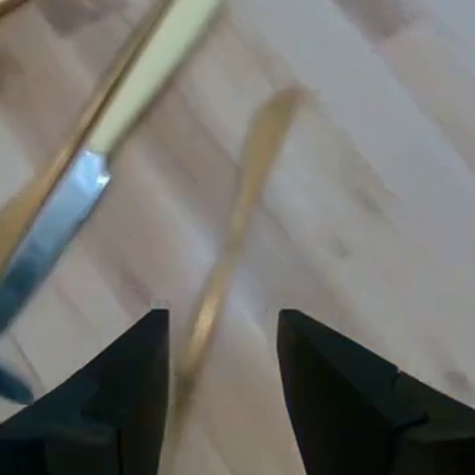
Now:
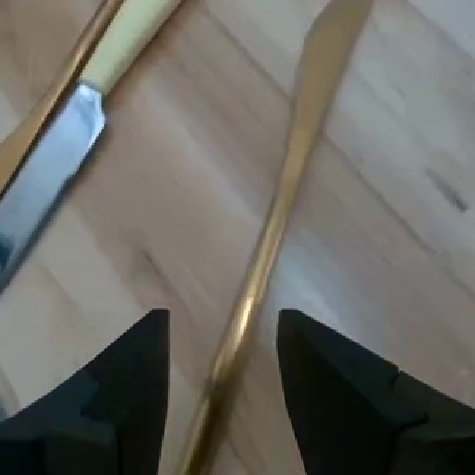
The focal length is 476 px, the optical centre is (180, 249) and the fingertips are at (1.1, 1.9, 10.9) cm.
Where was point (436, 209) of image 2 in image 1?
[327, 256]
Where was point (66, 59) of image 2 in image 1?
[73, 123]
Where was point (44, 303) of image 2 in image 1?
[59, 313]
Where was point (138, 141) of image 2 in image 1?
[128, 193]
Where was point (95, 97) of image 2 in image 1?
[100, 158]
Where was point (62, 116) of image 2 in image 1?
[72, 171]
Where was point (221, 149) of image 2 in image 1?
[188, 203]
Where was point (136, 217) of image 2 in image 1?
[127, 251]
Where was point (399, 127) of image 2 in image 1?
[309, 196]
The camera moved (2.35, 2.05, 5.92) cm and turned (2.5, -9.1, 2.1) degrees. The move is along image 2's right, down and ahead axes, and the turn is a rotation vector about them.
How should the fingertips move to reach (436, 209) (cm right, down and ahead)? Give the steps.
Same point in image 1: (327, 256)
Lens distortion: small
With the camera's turn undone = (327, 256) rotated by (-2.5, 9.1, -2.1) degrees = (416, 271)
Shift in y = 271 - 209 = 62 px
Pixels from centre = 271 - 249 = 22 px
Depth = (focal length * move down - pixels from centre * move ahead) / shift = (476 * 2.05 - 22 * 5.92) / 62 = (975.8 - 130.24) / 62 = 845.56 / 62 = 13.6 cm
Right of the camera = (x - centre x) * depth / focal length = (436 - 180) * 13.6 / 476 = 7.3 cm
Down from the camera = (y - centre y) * depth / focal length = (209 - 249) * 13.6 / 476 = -1.1 cm
Offset = (right, down, depth) - fingertips = (7.3, -1.1, 13.6) - (1.1, 1.9, 10.9) = (6.2, -3.0, 2.7) cm
If I closed now, would that point be between the fingertips? no
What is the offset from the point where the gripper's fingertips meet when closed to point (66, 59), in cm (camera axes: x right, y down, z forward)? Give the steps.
Same point in image 1: (73, 123)
Lens distortion: small
With the camera's turn undone = (73, 123) rotated by (-2.5, 9.1, -2.1) degrees = (147, 150)
Shift in y = 150 - 59 = 91 px
Pixels from centre = 150 - 249 = -99 px
Depth = (focal length * move down - pixels from centre * move ahead) / shift = (476 * 2.05 - (-99) * 5.92) / 91 = (975.8 - (-586.08)) / 91 = 1561.88 / 91 = 17.2 cm
Right of the camera = (x - centre x) * depth / focal length = (66 - 180) * 17.2 / 476 = -4.1 cm
Down from the camera = (y - centre y) * depth / focal length = (59 - 249) * 17.2 / 476 = -6.9 cm
Offset = (right, down, depth) - fingertips = (-4.1, -6.9, 17.2) - (1.1, 1.9, 10.9) = (-5.2, -8.8, 6.3) cm
If I closed now, would that point be between the fingertips? no
